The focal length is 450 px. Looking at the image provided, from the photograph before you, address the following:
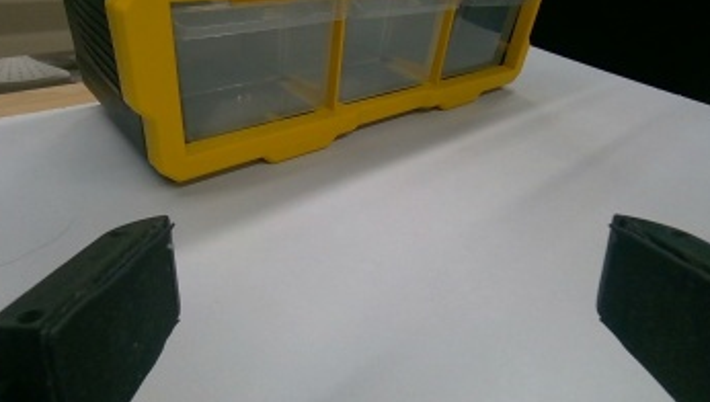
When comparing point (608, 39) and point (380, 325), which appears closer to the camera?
point (380, 325)

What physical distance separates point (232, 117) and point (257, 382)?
6.61 inches

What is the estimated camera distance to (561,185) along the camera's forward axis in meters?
0.332

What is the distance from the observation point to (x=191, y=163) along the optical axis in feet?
0.845

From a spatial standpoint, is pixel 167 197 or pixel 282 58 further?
pixel 282 58

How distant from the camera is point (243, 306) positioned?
0.666ft

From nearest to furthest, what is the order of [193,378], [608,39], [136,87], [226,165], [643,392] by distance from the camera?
[193,378]
[643,392]
[136,87]
[226,165]
[608,39]

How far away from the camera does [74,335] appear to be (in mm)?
58

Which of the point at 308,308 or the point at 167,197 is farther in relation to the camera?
the point at 167,197

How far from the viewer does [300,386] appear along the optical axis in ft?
0.574

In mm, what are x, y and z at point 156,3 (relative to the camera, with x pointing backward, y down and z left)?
(-204, -93, 93)

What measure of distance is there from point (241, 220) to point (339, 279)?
2.75 inches

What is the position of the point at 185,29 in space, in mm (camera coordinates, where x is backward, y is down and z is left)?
(-222, -87, 86)

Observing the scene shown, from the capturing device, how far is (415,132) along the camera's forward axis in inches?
14.68

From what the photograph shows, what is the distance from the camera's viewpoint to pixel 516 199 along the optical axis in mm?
308

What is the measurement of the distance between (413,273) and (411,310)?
0.026m

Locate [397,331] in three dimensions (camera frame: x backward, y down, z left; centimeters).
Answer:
(-20.4, 6.0, -1.9)

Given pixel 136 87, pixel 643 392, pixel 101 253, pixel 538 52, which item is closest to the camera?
pixel 101 253

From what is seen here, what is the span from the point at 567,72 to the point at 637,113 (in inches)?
4.66

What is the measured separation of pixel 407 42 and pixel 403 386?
270 millimetres

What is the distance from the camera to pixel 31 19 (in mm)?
877

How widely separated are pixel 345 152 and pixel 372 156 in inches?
0.79

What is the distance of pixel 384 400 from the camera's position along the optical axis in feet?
0.574
